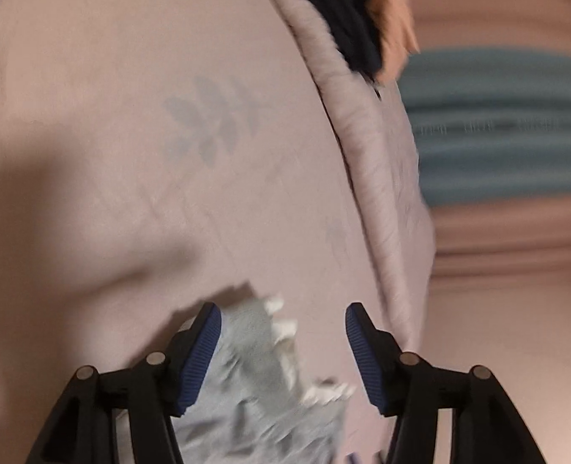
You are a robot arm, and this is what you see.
[request] How far back from the lens is the pink bed sheet @ <118, 135>? A rough figure will do.
[reply] around 16 centimeters
[request] Could you estimate how far the rolled pink duvet @ <371, 156> is from the camera? A rough figure will do.
[reply] around 46 centimeters
[request] For the point at <474, 313> and the point at <218, 286>, how much farther from the camera is the first? A rough figure will do.
[reply] around 113 centimeters
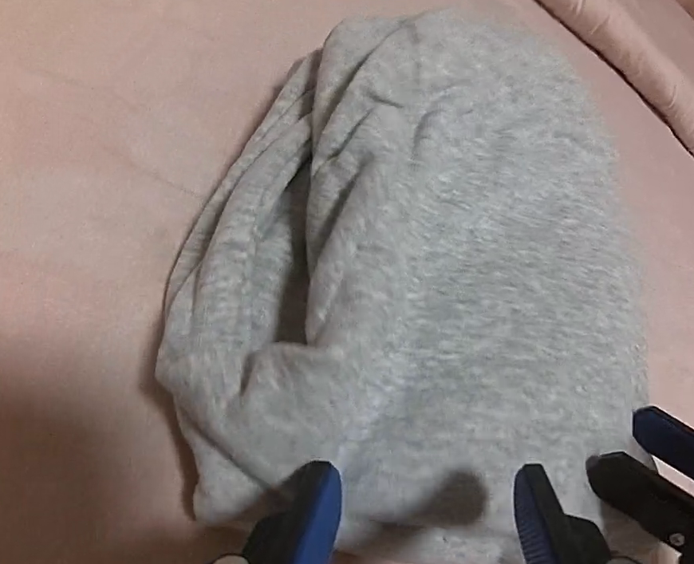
[request] How far back from the lens is the point at <242, 433>? A rough figure will do.
[reply] around 13 centimeters
[request] Could you estimate how far the point at <17, 298> is from the camera? A rough figure will do.
[reply] around 16 centimeters
[request] For the point at <57, 220> and the point at <38, 479>, how much farther from the camera is the first? A rough figure will do.
[reply] around 4 centimeters
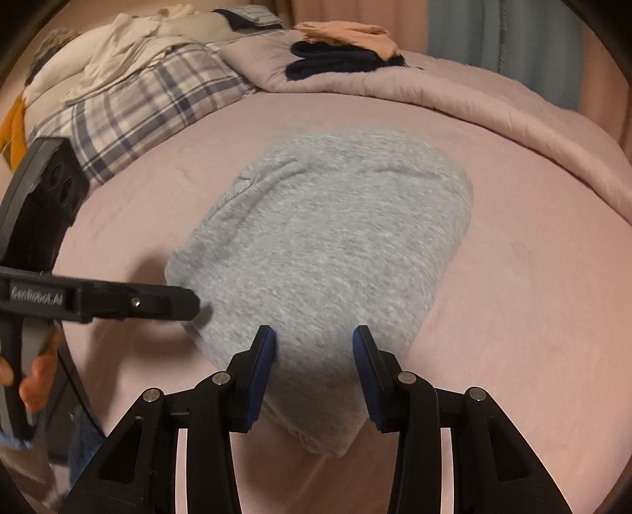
[request] How far back from the lens is the pink quilt @ <454, 95>? A rough figure will do.
[reply] around 37 centimeters
[request] Could you estimate how far the plaid blanket @ <138, 107> is from the camera? A rough figure will do.
[reply] around 36 centimeters
[request] For the point at <488, 205> and the point at <322, 236>, how much farther from the camera is the first? A rough figure will do.
[reply] around 6 centimeters
